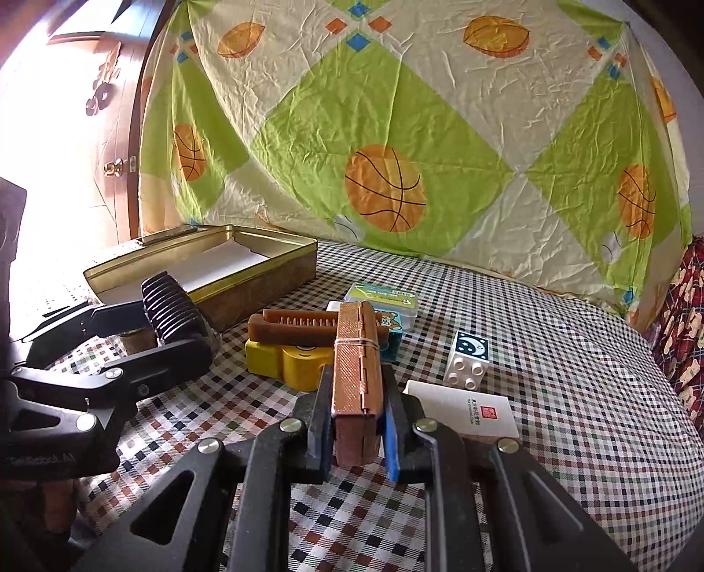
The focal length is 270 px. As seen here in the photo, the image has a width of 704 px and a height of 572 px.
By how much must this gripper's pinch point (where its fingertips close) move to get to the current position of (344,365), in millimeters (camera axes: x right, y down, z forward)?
(-5, -12, -26)

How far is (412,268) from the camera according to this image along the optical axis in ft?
1.507

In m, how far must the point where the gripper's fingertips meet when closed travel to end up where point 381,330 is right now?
0.069

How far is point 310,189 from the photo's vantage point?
49.8cm

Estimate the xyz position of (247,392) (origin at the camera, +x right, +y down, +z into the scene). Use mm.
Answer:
(-77, 64, 176)

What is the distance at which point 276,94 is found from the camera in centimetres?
41.3

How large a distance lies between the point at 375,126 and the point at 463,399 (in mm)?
451

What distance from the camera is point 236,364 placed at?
0.654ft

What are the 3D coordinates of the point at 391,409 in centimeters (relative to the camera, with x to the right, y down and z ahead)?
(1.2, 3.6, 8.6)

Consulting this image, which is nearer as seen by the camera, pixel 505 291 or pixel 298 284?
pixel 298 284

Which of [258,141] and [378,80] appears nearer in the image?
[378,80]

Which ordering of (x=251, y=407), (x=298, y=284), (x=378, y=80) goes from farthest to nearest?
1. (x=378, y=80)
2. (x=298, y=284)
3. (x=251, y=407)

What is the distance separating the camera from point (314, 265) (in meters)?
0.369

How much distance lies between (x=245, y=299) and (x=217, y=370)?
89 millimetres

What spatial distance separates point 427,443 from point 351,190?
47.0cm

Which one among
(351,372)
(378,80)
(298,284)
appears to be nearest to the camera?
(351,372)

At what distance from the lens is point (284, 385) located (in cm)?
18.9

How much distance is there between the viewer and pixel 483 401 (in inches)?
6.12

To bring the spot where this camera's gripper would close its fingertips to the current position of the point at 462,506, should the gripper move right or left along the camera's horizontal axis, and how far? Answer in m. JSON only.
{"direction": "right", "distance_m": 0.024}

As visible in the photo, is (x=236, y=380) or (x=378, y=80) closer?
(x=236, y=380)

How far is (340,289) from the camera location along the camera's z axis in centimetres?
35.3

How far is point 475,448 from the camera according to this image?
0.226 feet

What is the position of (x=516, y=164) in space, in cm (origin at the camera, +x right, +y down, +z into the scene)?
(28.1, -24.1, 36.5)

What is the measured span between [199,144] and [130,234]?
419mm

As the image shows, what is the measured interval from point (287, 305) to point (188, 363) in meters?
0.204

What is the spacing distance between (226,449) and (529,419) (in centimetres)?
21.4

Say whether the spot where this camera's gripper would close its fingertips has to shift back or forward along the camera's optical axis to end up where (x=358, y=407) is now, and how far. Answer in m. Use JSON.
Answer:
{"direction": "back", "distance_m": 0.043}
